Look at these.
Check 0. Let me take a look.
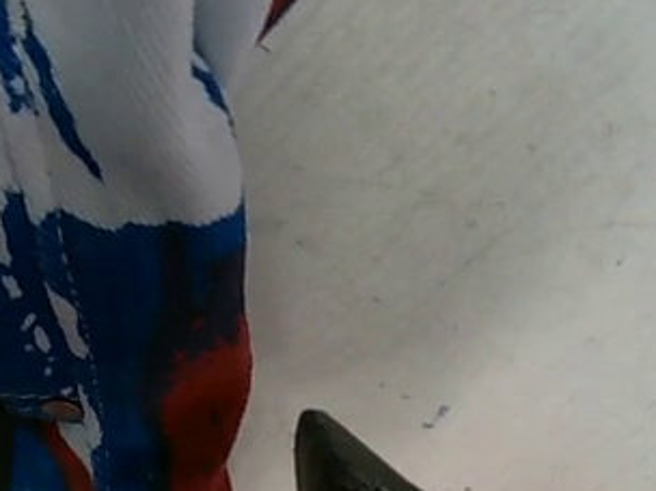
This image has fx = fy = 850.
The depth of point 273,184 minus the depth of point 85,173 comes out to 3.0 cm.
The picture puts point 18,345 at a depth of 11.4 cm.
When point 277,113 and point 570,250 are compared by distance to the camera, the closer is point 277,113.
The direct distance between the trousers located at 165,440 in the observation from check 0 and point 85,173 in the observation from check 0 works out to 4.6 cm.
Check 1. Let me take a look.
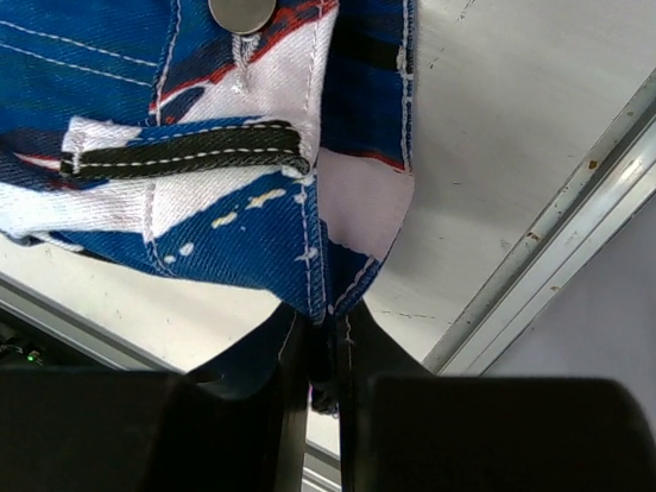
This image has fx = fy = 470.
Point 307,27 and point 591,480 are 11.7 cm apart.
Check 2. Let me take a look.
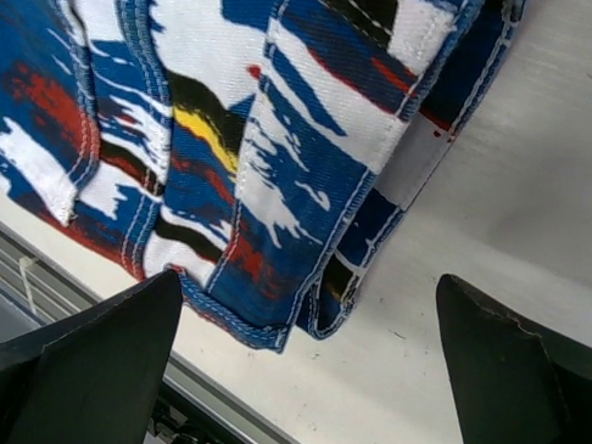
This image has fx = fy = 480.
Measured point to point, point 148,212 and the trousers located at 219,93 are 7.5 cm apart.
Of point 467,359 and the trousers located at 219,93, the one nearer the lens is point 467,359.
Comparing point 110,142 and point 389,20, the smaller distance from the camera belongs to point 389,20.
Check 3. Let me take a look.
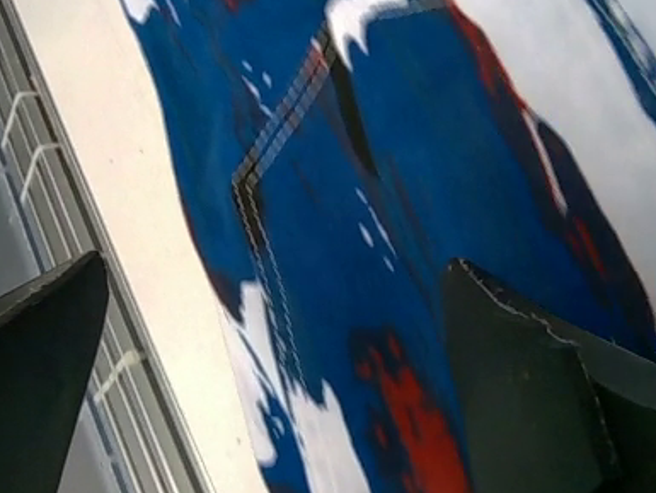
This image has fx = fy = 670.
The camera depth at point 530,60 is 16.2 cm.
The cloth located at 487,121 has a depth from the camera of 17.2 cm.
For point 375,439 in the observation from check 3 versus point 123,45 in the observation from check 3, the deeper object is point 123,45 in the observation from check 3.
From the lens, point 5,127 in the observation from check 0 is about 9.5 cm away.
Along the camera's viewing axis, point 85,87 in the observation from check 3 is 38.7 cm out.
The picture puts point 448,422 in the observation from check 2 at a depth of 20.4 cm.
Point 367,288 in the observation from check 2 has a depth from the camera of 19.3 cm.
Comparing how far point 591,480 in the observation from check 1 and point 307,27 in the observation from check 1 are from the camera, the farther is point 307,27 in the observation from check 1.
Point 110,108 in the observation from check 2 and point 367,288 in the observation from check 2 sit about 12.1 cm from each other.
